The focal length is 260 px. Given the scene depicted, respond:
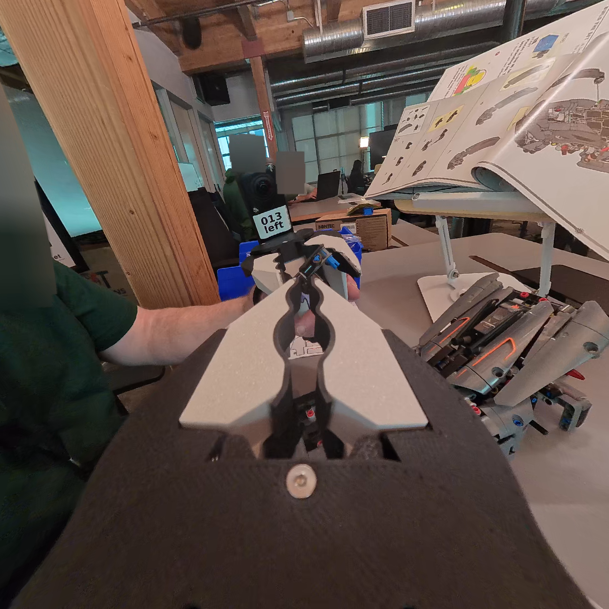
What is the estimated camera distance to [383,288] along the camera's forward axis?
54.0cm

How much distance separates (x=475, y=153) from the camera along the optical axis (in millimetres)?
352

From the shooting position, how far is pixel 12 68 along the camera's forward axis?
8.984 feet

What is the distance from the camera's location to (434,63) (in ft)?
15.839

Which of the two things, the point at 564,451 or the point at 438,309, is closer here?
the point at 564,451

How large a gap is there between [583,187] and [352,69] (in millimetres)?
6099

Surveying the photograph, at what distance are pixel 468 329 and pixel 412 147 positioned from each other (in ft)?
1.316

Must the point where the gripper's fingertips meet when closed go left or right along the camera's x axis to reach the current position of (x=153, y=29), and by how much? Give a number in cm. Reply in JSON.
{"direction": "left", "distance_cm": 208.0}

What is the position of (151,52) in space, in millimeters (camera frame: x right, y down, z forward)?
(-2073, -3413, 3461)

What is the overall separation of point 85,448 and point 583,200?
0.611 metres

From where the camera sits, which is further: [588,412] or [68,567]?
[588,412]

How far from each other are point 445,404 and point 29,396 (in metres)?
0.402

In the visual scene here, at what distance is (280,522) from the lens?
44 millimetres

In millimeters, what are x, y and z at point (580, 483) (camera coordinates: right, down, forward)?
(209, 136, 194)

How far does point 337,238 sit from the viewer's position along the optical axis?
229 mm

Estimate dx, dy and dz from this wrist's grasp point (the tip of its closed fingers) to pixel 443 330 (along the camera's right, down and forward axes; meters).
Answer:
(0.144, 0.042, 0.112)

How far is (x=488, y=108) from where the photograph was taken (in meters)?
0.367

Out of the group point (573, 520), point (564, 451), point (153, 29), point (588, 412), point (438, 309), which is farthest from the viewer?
point (153, 29)

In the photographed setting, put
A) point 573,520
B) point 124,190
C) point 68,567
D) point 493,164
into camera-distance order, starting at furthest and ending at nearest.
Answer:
point 124,190 → point 493,164 → point 573,520 → point 68,567

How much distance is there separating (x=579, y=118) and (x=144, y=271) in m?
0.838

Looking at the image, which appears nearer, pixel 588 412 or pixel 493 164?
pixel 588 412

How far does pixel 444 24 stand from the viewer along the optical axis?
357.3 centimetres

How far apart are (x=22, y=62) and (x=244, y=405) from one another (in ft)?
2.781

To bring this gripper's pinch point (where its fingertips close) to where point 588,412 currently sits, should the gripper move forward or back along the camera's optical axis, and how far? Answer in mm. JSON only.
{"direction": "forward", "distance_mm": 88}

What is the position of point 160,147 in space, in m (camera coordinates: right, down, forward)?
(-0.363, -0.395, 0.643)

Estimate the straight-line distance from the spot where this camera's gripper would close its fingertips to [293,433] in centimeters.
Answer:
14.1

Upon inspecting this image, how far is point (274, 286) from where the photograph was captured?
0.181 meters
